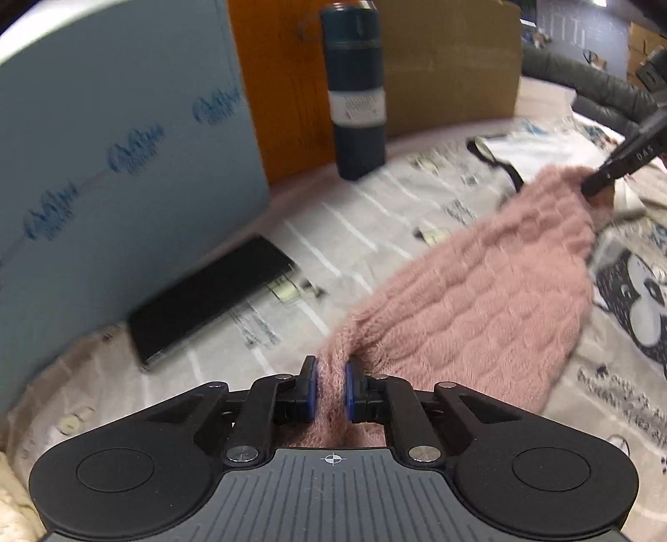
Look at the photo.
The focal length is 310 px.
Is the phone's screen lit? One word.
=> No
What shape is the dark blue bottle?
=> A tall cylinder
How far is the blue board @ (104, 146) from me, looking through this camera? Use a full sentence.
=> The depth of the blue board @ (104, 146) is 16.2cm.
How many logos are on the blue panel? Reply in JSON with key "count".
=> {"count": 3}
